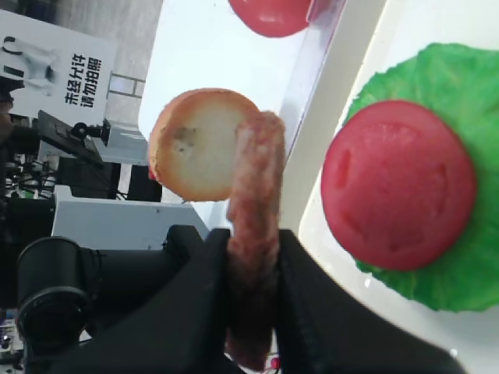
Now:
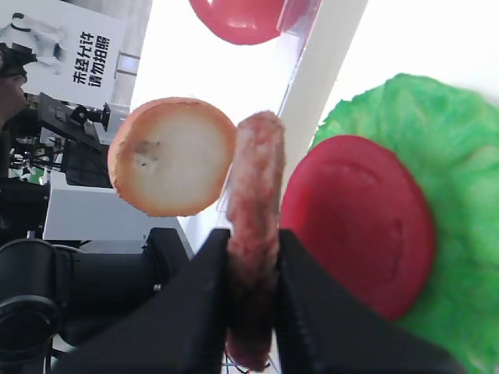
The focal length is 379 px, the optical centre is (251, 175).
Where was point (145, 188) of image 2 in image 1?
[182, 172]
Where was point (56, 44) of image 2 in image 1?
[48, 67]
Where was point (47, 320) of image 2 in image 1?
[79, 310]
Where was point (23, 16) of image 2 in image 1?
[14, 40]
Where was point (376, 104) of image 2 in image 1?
[409, 73]
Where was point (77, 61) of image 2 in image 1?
[69, 82]
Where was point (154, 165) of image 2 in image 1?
[191, 150]
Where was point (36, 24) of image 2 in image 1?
[27, 47]
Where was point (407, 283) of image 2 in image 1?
[452, 217]
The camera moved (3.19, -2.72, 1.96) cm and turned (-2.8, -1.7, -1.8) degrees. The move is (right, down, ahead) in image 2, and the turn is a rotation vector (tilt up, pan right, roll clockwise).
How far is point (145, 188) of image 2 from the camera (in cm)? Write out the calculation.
In image 1: (182, 172)
Lens distortion: small
Corrected for the turn = (182, 172) rotated by (2.8, 1.7, 1.8) degrees = (194, 152)
Parallax in x = 194 − 145 = 49 px
Pixels from centre = 194 − 251 = -57 px
Depth = (focal length × move right − pixels from centre × move ahead) ÷ parallax = (379 × 3.19 − (-57) × 1.96) ÷ 49 = (1209.01 − (-111.72)) ÷ 49 = 1320.73 ÷ 49 = 27.0 cm
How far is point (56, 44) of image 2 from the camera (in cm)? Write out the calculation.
In image 1: (48, 67)
Lens distortion: small
Corrected for the turn = (48, 67) rotated by (2.8, 1.7, 1.8) degrees = (63, 42)
Parallax in x = 63 − 56 = 7 px, too small to triangulate
Depth by eye ≈ 229.8 cm
